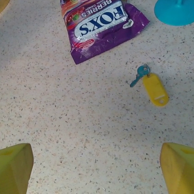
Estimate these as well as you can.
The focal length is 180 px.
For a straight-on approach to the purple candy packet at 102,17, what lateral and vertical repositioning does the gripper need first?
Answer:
Shift 11 millimeters to the right and 44 millimeters up.
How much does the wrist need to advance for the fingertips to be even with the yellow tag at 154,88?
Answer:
147 millimeters more.
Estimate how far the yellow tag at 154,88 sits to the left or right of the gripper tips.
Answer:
I'd say 81 millimeters to the right.
